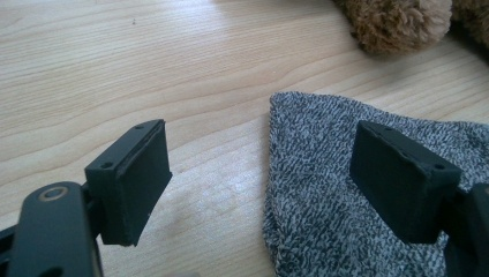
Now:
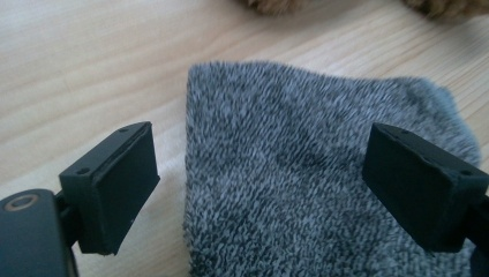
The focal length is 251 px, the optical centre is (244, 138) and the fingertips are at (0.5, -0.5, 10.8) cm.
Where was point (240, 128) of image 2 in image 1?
[317, 150]
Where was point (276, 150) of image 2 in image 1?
[346, 173]
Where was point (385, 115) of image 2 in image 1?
[447, 155]
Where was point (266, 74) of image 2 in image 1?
[340, 106]
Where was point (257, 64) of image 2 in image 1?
[331, 97]
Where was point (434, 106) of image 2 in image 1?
out of view
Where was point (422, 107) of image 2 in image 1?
[485, 151]
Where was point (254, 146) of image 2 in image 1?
[327, 167]
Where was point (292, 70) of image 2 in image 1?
[361, 106]
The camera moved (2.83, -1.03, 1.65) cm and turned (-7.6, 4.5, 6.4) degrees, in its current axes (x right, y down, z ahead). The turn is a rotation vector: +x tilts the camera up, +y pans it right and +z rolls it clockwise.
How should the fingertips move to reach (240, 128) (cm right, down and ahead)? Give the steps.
Same point in image 1: (317, 150)
Lens distortion: small
Without the rotation = (317, 150) rotated by (7.6, -4.5, -6.4) degrees = (295, 110)
Shift in x = 295 - 240 = 55 px
Pixels from centre = 295 - 244 = 51 px
Depth = (focal length · move right - pixels from centre · move ahead) / shift = (251 · 2.83 - 51 · 1.65) / 55 = (710.33 - 84.15) / 55 = 626.18 / 55 = 11.4 cm
Right of the camera = (x - centre x) · depth / focal length = (240 - 244) · 11.4 / 251 = -0.2 cm
Down from the camera = (y - centre y) · depth / focal length = (128 - 138) · 11.4 / 251 = -0.5 cm
Offset = (right, down, depth) - fingertips = (-0.2, -0.5, 11.4) - (0.5, -0.5, 10.8) = (-0.7, 0.0, 0.6) cm
Between the fingers? maybe
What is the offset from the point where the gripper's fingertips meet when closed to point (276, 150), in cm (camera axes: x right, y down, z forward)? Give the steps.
Same point in image 1: (346, 173)
Lens distortion: small
Without the rotation = (346, 173) rotated by (7.6, -4.5, -6.4) degrees = (324, 129)
Shift in x = 324 - 276 = 48 px
Pixels from centre = 324 - 244 = 80 px
Depth = (focal length · move right - pixels from centre · move ahead) / shift = (251 · 2.83 - 80 · 1.65) / 48 = (710.33 - 132) / 48 = 578.33 / 48 = 12.0 cm
Right of the camera = (x - centre x) · depth / focal length = (276 - 244) · 12.0 / 251 = 1.5 cm
Down from the camera = (y - centre y) · depth / focal length = (150 - 138) · 12.0 / 251 = 0.6 cm
Offset = (right, down, depth) - fingertips = (1.5, 0.6, 12.0) - (0.5, -0.5, 10.8) = (1.0, 1.1, 1.2) cm
Between the fingers? maybe
